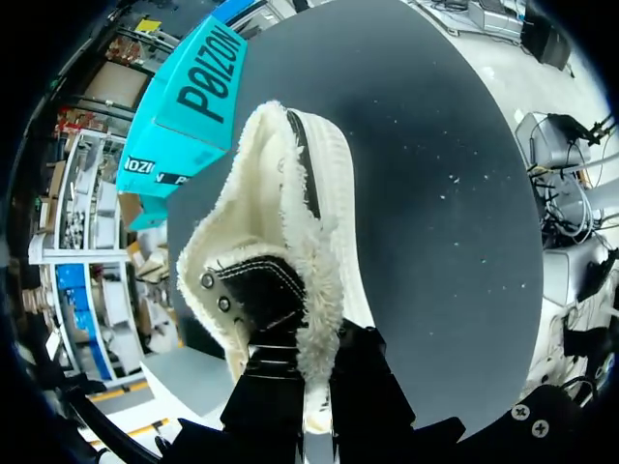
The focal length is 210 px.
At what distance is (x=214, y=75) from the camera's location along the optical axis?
0.258m

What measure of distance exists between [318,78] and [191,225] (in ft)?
1.155

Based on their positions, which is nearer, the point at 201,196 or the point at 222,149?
the point at 222,149

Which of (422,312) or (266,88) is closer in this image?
(422,312)

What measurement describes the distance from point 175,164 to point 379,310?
40.0cm

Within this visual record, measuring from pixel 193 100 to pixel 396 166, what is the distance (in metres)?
0.315

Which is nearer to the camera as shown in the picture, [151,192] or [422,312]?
[422,312]

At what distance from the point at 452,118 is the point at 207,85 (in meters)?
0.380

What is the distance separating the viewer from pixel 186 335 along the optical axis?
377mm

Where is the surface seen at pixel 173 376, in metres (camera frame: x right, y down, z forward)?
(-0.238, 0.233, 0.219)

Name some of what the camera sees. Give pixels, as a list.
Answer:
- fleece-lined shoe (291,233)

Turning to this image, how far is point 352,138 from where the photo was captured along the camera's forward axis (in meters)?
0.217

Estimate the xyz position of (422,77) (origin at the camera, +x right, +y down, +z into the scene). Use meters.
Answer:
(0.138, -0.207, 0.176)

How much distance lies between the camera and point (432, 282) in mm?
176

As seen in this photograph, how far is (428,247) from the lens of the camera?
7.09 inches

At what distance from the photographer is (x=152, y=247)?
1513 mm

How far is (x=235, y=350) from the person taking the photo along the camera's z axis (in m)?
0.088

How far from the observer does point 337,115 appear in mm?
226
